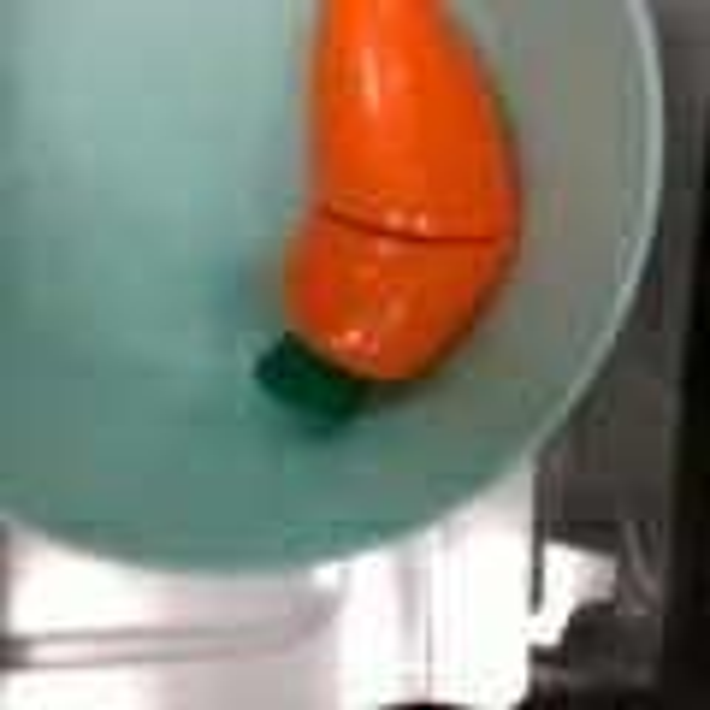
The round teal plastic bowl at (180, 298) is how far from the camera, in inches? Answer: roughly 6.9 in
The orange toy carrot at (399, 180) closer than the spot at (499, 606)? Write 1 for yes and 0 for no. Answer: 1
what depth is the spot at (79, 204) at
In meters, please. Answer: roughly 0.171 m
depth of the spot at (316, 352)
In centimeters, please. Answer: roughly 15.4 cm
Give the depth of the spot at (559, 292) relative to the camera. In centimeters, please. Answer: roughly 14.3 cm
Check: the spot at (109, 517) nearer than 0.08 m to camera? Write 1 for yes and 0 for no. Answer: 0
